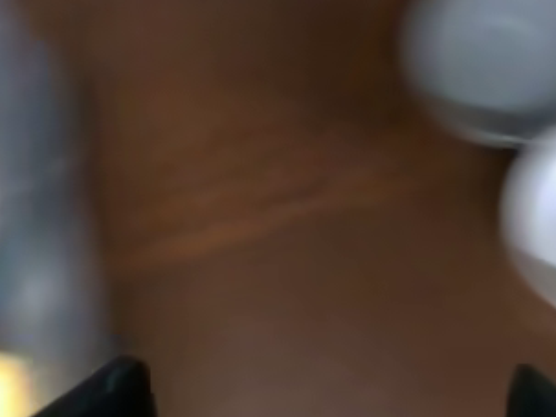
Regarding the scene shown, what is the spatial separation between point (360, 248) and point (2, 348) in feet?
0.767

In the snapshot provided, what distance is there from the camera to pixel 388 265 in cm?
37.3

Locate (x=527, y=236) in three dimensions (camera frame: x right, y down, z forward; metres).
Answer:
(0.157, 0.017, 0.364)

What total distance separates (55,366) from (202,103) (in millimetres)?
193

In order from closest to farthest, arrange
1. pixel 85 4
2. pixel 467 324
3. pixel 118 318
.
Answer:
pixel 467 324, pixel 118 318, pixel 85 4

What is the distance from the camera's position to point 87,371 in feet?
1.244

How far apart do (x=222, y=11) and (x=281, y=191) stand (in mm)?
142

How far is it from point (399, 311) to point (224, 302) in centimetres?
10.9

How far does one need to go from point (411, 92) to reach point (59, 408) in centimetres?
35.5

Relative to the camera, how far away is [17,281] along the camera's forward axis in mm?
398

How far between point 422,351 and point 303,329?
0.242ft

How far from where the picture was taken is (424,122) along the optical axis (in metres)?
0.391

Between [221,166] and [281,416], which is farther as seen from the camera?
[221,166]

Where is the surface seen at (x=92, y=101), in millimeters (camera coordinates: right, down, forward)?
(-129, -75, 425)

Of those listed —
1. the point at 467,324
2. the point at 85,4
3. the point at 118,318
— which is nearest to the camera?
the point at 467,324

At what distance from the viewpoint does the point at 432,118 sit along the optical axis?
1.284ft

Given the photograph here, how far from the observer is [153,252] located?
15.51 inches

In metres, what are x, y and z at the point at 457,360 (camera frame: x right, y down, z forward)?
(0.109, 0.092, 0.354)

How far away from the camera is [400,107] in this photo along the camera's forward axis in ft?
1.298

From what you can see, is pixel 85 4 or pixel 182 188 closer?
pixel 182 188

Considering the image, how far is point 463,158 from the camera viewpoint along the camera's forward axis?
382 mm

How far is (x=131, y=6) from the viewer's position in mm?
440
